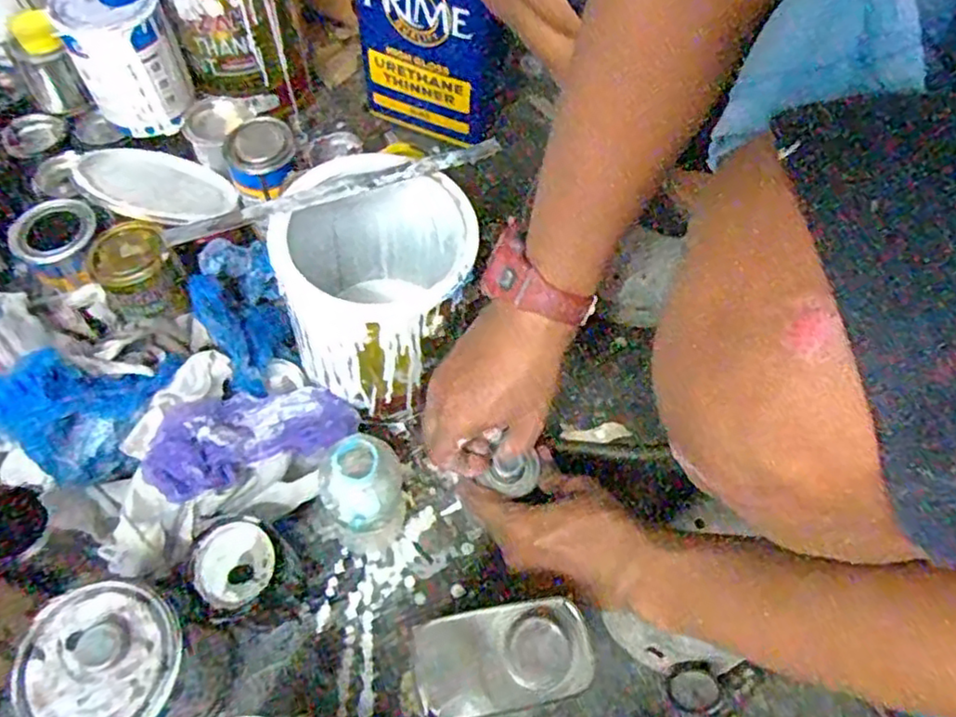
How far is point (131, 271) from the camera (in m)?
0.59
